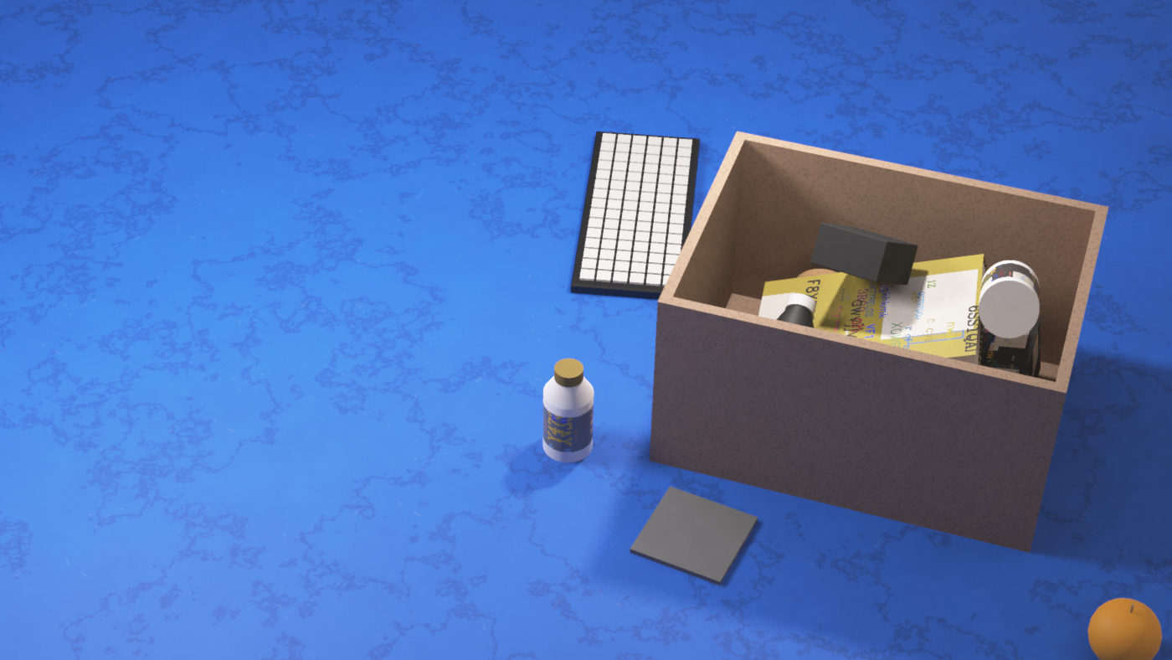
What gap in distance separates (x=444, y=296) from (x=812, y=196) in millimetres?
437

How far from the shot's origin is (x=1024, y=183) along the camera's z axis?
2576mm

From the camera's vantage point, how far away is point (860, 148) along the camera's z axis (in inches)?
103.29

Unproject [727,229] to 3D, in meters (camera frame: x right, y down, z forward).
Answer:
(0.153, -0.109, 2.279)

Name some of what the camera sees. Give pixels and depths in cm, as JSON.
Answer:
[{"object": "tile", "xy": [694, 535], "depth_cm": 211.6}, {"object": "keyboard", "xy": [634, 213], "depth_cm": 248.9}]

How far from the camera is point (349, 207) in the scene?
2517 millimetres

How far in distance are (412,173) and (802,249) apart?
1.710 ft

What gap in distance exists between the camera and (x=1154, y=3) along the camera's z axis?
2.887 meters

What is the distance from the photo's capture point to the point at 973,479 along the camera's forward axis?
2.075m

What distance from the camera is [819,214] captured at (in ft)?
7.527

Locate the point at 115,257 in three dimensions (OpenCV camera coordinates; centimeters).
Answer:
(-54.7, -8.4, 243.9)

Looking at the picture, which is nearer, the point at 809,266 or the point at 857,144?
the point at 809,266

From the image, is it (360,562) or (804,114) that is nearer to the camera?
(360,562)

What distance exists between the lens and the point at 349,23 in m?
2.817

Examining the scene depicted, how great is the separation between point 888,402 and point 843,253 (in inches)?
7.14

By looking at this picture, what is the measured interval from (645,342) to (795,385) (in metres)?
0.309

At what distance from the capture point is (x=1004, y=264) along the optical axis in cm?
213.3

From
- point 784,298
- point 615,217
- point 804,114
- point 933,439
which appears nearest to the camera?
point 933,439
